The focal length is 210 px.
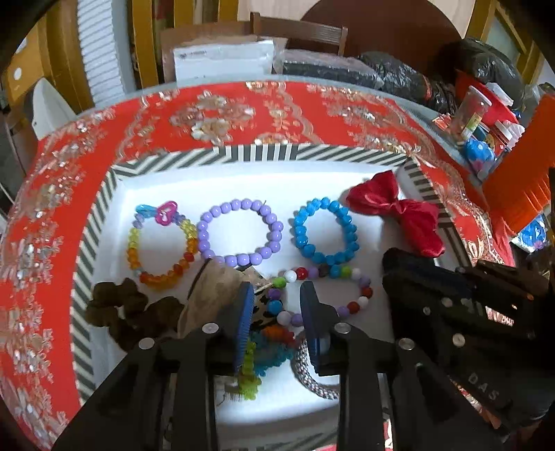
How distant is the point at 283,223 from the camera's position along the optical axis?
0.175 m

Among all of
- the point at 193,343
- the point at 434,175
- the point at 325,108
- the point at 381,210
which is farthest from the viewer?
the point at 325,108

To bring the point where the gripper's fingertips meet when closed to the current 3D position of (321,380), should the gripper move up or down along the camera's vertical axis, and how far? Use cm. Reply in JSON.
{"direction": "down", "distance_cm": 6.6}

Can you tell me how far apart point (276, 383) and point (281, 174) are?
0.182 meters

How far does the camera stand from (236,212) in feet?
0.589

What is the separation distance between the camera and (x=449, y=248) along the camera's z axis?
0.555 ft

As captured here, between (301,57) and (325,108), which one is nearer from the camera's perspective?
(325,108)

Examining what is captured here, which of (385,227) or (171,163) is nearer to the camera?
(171,163)

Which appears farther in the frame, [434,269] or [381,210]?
[381,210]

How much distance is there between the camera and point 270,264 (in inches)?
6.29

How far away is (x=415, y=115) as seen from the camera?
0.425 meters

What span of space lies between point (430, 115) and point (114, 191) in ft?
2.594

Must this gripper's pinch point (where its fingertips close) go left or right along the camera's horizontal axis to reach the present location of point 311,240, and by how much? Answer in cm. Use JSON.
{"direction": "right", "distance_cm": 2.8}

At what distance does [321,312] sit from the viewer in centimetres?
9.1

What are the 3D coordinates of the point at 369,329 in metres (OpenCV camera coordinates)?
(0.070, 0.074, 0.141)

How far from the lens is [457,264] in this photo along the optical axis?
0.523 ft

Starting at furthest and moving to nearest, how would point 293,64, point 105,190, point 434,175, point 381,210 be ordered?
point 293,64 > point 434,175 > point 381,210 > point 105,190

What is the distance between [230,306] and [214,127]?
0.243 m

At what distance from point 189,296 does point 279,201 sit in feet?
0.374

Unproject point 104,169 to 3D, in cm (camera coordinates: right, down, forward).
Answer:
(-22.1, -8.1, 19.7)

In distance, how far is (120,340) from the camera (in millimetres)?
95

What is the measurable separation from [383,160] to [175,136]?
0.853 ft

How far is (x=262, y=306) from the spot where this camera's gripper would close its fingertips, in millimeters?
19

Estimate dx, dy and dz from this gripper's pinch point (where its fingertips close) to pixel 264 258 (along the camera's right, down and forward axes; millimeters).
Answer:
(-10, -15, 30)

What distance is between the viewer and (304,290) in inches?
4.38

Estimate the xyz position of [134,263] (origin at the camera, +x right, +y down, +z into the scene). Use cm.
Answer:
(-11.2, 2.4, 13.8)

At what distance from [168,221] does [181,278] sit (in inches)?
2.04
